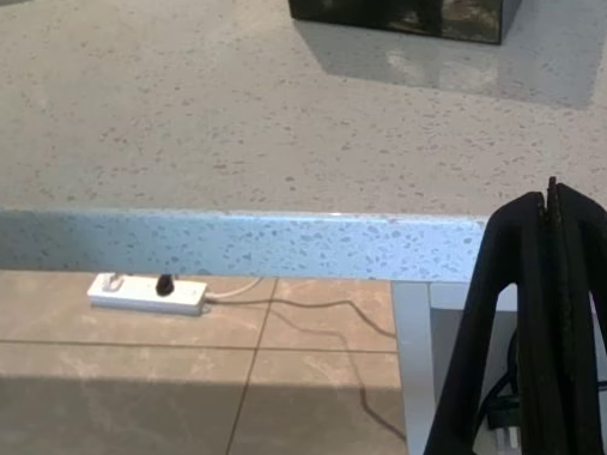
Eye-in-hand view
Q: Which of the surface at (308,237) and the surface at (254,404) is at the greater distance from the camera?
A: the surface at (254,404)
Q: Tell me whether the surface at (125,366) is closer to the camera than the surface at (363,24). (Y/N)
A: N
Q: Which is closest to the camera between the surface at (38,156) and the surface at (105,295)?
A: the surface at (38,156)
